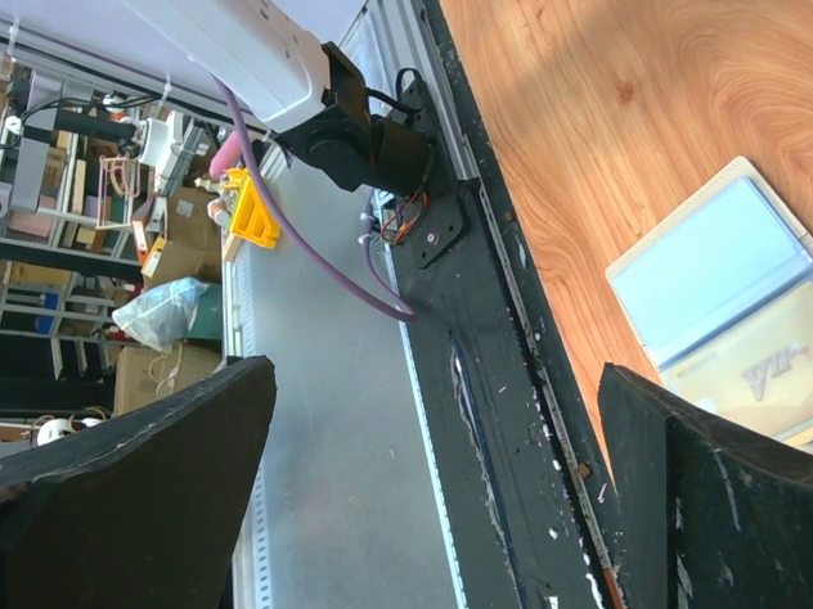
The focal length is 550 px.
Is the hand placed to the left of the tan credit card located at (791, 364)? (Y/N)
Y
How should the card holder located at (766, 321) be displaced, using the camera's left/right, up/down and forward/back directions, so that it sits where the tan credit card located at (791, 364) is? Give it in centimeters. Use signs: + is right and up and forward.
(0.6, -2.0, -1.2)
